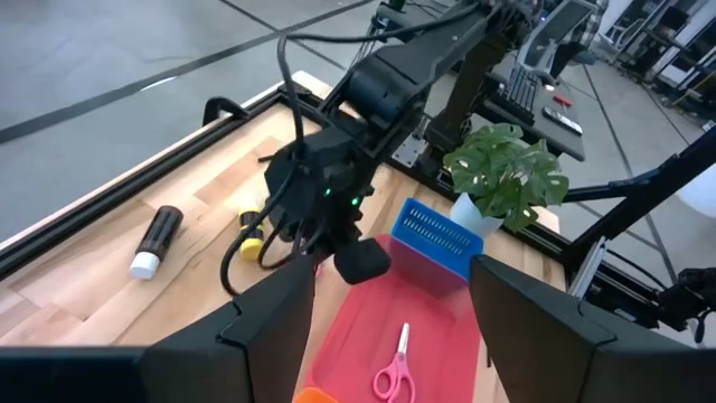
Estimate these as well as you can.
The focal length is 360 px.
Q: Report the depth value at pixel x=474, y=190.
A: I'd say 61 centimeters.
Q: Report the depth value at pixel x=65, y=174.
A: I'd say 148 centimeters.
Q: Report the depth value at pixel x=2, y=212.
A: I'd say 128 centimeters.
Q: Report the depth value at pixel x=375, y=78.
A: I'd say 33 centimeters.
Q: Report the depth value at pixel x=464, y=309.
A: I'd say 56 centimeters.
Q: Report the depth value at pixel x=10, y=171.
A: I'd say 140 centimeters.
